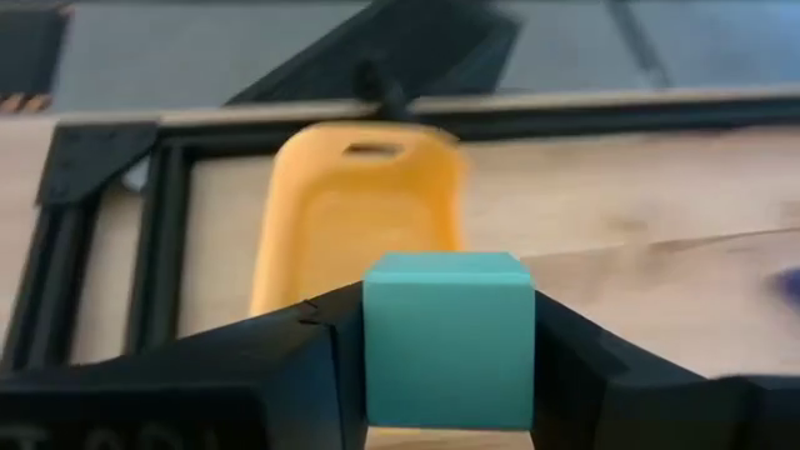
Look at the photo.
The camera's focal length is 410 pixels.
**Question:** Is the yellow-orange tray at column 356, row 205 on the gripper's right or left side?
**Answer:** left

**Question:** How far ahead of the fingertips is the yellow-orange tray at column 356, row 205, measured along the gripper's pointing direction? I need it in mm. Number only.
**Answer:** 161

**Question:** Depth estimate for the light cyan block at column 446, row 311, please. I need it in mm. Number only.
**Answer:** 76

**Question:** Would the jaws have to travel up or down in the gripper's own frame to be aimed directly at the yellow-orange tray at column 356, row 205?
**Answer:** down

